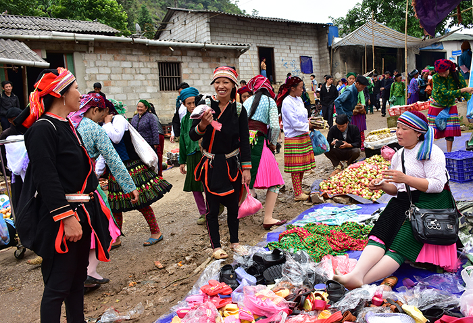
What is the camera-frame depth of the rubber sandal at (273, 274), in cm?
294.1
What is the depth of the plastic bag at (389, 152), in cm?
310.9
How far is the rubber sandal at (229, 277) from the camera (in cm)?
295.3
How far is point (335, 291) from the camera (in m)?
2.494
